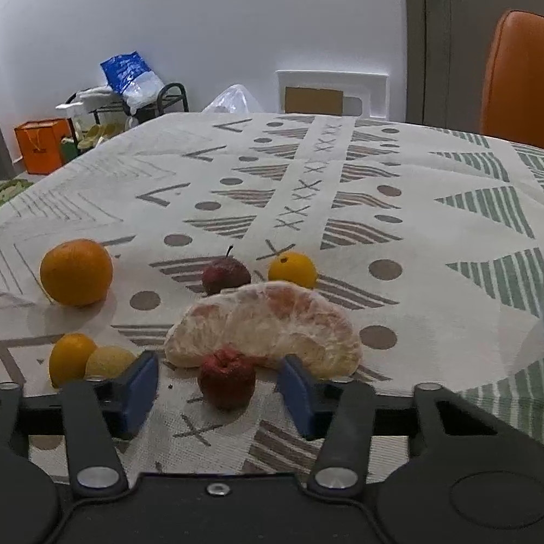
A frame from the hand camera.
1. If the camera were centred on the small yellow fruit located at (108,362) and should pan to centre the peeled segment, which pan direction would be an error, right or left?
left
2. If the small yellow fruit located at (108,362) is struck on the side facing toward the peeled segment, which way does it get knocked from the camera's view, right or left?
left
